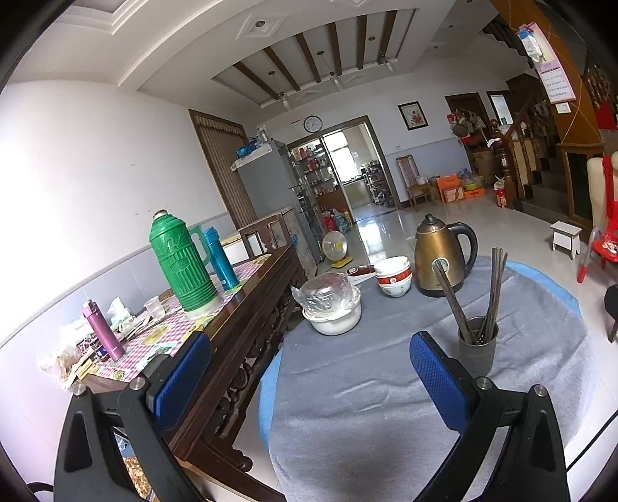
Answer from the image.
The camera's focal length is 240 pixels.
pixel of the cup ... (478, 350)
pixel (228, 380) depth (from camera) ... 49.9 cm
